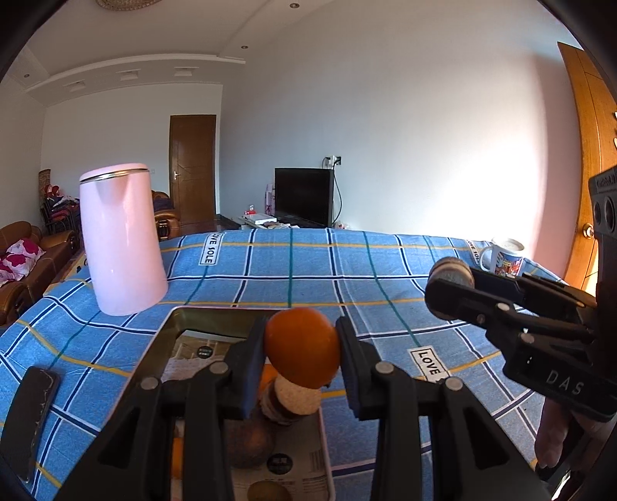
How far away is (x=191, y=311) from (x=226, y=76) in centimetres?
449.8

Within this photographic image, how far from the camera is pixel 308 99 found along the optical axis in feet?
5.903

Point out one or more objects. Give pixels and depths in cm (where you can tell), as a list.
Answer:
- brown round fruit (248, 443): 11.1 cm
- printed mug (505, 257)
- metal tray (170, 327): 21.9 cm
- dark phone (27, 416)
- pink kettle (121, 240): 25.4 cm

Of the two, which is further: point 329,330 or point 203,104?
point 203,104

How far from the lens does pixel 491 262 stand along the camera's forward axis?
1.389 ft

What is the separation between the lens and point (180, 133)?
333.7cm

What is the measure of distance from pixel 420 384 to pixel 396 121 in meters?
1.599

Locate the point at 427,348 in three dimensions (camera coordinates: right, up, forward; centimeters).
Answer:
(15.4, -10.3, 24.6)

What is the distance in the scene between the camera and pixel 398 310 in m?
0.325

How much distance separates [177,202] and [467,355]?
4.499m

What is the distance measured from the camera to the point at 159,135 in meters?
3.090

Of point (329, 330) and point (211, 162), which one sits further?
point (211, 162)

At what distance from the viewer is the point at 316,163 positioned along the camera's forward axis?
1921 millimetres

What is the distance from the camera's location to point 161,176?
3389 millimetres

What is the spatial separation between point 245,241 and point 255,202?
2701 millimetres

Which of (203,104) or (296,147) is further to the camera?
(203,104)

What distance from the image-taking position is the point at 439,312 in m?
0.118

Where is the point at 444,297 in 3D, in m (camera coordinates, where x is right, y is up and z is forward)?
(0.080, -0.019, 0.114)
